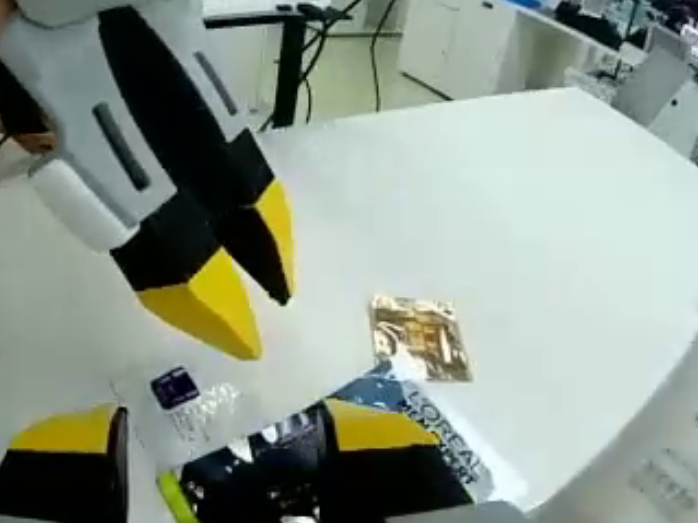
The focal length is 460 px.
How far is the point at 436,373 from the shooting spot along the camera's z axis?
0.918 ft

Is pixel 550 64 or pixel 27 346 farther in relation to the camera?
pixel 550 64

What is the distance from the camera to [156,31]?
0.420ft

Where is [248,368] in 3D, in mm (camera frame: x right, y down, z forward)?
(-54, 61, 251)

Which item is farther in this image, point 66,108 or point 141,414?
point 141,414

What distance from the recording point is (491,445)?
0.248 metres

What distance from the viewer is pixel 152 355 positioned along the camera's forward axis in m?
0.240

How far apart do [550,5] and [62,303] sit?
2817mm

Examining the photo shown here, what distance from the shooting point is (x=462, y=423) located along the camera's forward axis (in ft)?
0.838

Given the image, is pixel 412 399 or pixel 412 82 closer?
pixel 412 399

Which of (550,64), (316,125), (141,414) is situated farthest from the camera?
(550,64)

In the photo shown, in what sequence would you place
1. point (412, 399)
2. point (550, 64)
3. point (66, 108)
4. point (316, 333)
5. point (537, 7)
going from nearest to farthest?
point (66, 108)
point (412, 399)
point (316, 333)
point (537, 7)
point (550, 64)

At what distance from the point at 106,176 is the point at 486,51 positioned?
2647 mm

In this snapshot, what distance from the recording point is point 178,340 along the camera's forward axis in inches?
9.94

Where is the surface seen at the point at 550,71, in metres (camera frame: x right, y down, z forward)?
(1.350, -1.120, 2.576)

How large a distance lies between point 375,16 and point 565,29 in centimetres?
176.9

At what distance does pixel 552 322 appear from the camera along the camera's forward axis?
1.104 feet

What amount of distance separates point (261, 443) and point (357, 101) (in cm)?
240.4

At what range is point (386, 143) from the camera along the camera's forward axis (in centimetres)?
49.7

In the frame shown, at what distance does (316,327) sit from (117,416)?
7.71 inches

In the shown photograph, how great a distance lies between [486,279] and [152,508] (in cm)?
28.3

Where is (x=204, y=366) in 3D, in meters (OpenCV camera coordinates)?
(-0.078, 0.060, 0.244)

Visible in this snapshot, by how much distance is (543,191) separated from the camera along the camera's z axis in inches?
19.56
